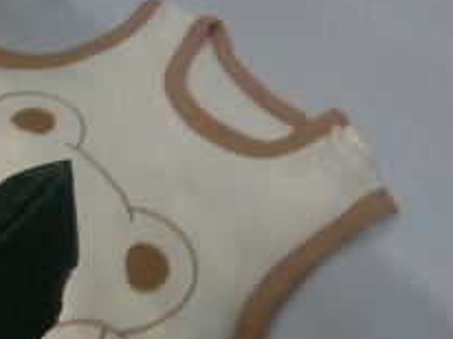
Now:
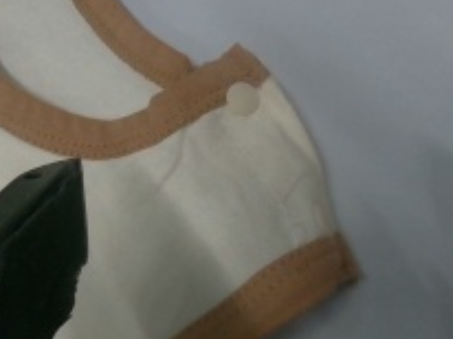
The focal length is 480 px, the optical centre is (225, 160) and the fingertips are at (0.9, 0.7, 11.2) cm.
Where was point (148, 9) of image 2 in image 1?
[279, 91]
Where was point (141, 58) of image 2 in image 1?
[280, 113]
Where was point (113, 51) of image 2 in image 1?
[263, 109]
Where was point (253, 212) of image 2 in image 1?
[349, 179]
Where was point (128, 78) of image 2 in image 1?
[275, 121]
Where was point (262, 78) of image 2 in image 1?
[346, 123]
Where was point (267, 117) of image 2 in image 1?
[349, 140]
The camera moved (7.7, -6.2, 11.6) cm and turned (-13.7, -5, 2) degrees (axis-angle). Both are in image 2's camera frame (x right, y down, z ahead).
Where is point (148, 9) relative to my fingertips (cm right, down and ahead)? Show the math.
Same point in image 1: (279, 91)
Lens distortion: small
With the camera's turn undone = (279, 91) rotated by (13.7, 5, -2) degrees = (323, -38)
Disparity in x = 323 - 148 = 175 px
Pixels from centre = 323 - 225 = 98 px
Depth = (focal length · move right - pixels from centre · move ahead) / disparity = (480 · 7.7 - 98 · 11.6) / 175 = (3696 - 1136.8) / 175 = 2559.2 / 175 = 14.6 cm
Right of the camera = (x - centre x) · depth / focal length = (148 - 225) · 14.6 / 480 = -2.3 cm
Down from the camera = (y - centre y) · depth / focal length = (9 - 160) · 14.6 / 480 = -4.6 cm
Offset = (right, down, depth) - fingertips = (-2.3, -4.6, 14.6) - (0.9, 0.7, 11.2) = (-3.2, -5.3, 3.4) cm
Is that point where the fingertips would close? no
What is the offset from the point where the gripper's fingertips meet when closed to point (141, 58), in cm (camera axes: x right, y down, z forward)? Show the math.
Same point in image 1: (280, 113)
Lens distortion: small
With the camera's turn undone = (280, 113) rotated by (13.7, 5, -2) degrees = (324, -13)
Disparity in x = 324 - 141 = 183 px
Pixels from centre = 324 - 225 = 99 px
Depth = (focal length · move right - pixels from centre · move ahead) / disparity = (480 · 7.7 - 99 · 11.6) / 183 = (3696 - 1148.4) / 183 = 2547.6 / 183 = 13.9 cm
Right of the camera = (x - centre x) · depth / focal length = (141 - 225) · 13.9 / 480 = -2.4 cm
Down from the camera = (y - centre y) · depth / focal length = (58 - 160) · 13.9 / 480 = -3.0 cm
Offset = (right, down, depth) - fingertips = (-2.4, -3.0, 13.9) - (0.9, 0.7, 11.2) = (-3.3, -3.7, 2.7) cm
Is that point where the fingertips would close? no
